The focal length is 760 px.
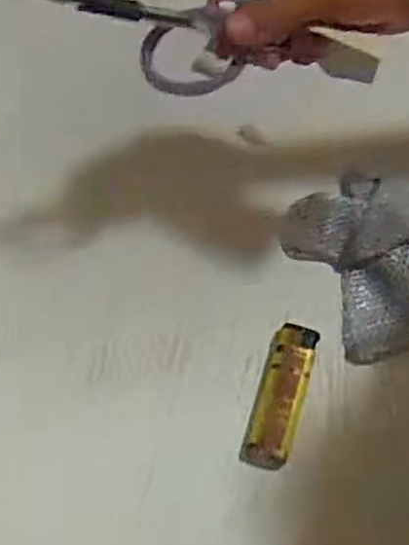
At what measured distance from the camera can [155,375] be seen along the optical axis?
1.530ft

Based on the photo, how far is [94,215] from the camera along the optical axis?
1.654 feet

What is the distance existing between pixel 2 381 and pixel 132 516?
0.112 m

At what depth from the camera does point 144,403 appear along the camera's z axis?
0.461m

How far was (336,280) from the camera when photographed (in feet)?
1.570

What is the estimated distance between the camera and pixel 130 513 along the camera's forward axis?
440 mm

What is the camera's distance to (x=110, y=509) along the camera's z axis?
0.440 metres

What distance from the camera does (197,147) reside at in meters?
0.523

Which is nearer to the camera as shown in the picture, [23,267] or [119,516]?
[119,516]

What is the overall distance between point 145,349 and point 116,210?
97 mm

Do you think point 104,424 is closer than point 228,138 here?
Yes

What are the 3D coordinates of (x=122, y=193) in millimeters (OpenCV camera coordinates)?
(-54, -53, 509)

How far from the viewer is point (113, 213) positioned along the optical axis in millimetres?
506

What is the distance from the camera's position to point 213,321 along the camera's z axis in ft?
1.561

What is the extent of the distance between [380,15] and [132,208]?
8.14 inches

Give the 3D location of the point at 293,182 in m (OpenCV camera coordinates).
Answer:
(0.061, -0.061, 0.510)

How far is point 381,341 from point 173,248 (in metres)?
0.144

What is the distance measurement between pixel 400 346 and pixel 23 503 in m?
0.235

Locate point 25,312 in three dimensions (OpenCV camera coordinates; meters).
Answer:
(-0.109, 0.024, 0.480)

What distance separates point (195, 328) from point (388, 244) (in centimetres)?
13.2

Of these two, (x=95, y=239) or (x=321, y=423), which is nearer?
(x=321, y=423)
